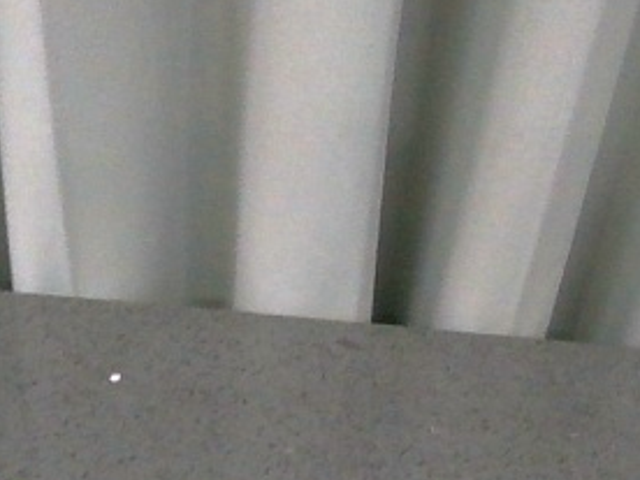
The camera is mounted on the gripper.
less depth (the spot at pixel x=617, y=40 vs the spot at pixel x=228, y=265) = the spot at pixel x=617, y=40
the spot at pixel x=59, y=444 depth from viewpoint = 45.5 centimeters
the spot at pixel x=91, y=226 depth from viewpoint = 56.2 centimeters
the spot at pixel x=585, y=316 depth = 64.6 centimeters
